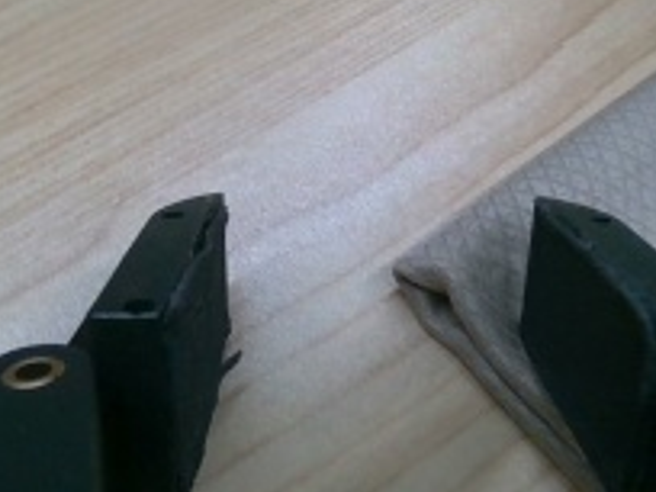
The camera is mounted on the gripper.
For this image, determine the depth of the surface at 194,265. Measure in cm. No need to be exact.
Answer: 8 cm
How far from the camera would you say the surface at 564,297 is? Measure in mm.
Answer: 84 mm
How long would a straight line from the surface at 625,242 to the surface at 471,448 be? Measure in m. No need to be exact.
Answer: 0.04 m
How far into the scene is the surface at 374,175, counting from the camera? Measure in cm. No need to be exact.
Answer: 12 cm
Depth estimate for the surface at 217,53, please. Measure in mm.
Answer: 132 mm
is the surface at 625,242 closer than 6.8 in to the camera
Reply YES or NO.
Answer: YES
